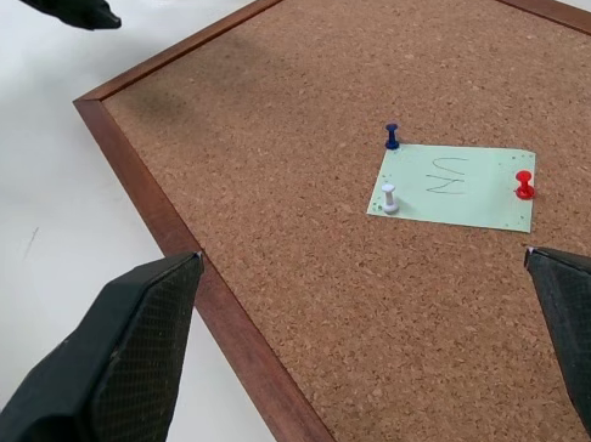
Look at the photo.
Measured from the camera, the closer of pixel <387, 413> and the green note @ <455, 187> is pixel <387, 413>.
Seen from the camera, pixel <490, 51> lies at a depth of 28.8 centimetres.
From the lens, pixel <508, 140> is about 24.2 centimetres away.
